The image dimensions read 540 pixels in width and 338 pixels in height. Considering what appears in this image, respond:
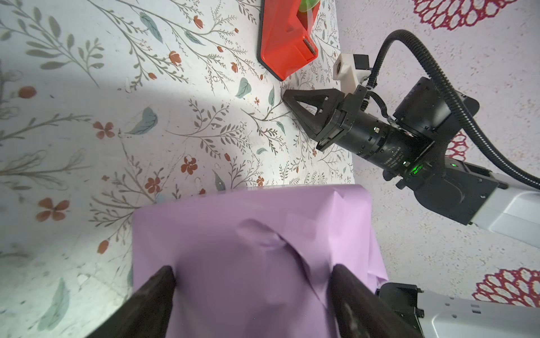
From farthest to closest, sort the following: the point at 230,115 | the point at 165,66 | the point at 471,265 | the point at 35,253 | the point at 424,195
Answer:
the point at 471,265 > the point at 424,195 > the point at 230,115 > the point at 165,66 > the point at 35,253

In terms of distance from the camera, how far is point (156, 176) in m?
0.15

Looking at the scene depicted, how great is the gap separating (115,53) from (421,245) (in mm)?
717

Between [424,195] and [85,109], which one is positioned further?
[424,195]

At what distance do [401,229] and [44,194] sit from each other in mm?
699

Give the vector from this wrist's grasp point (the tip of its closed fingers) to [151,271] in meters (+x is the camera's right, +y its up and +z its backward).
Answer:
(-0.063, -0.008, -0.018)

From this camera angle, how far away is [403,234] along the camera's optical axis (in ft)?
1.75

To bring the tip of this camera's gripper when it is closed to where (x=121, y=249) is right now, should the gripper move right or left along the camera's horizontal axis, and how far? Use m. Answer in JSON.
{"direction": "left", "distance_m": 0.095}

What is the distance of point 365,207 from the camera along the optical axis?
119 mm

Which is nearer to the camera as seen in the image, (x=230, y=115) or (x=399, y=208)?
(x=230, y=115)

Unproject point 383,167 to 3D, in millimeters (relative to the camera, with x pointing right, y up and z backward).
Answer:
(181, 0, -270)

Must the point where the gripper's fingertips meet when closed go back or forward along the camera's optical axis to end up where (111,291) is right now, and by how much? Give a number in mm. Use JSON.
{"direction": "forward", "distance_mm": 32}

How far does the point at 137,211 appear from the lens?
0.14 m

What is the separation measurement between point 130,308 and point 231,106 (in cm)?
18.4

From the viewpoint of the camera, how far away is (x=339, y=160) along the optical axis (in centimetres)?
43.9

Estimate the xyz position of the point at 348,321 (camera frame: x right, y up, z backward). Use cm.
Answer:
(3.8, -6.0, -7.9)

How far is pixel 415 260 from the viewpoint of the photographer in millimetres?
524

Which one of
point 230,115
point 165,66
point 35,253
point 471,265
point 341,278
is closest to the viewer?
point 341,278

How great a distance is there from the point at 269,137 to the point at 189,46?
0.430ft

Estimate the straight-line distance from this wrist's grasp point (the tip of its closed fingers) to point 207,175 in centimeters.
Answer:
11.2

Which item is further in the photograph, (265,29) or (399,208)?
(399,208)

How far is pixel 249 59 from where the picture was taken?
0.786 ft

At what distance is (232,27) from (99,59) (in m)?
0.15

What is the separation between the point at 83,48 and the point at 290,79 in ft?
0.86

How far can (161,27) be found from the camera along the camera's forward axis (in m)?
0.16

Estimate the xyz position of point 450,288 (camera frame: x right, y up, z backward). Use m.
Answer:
(0.497, -0.290, -0.485)

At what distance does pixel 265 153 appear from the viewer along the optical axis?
249 millimetres
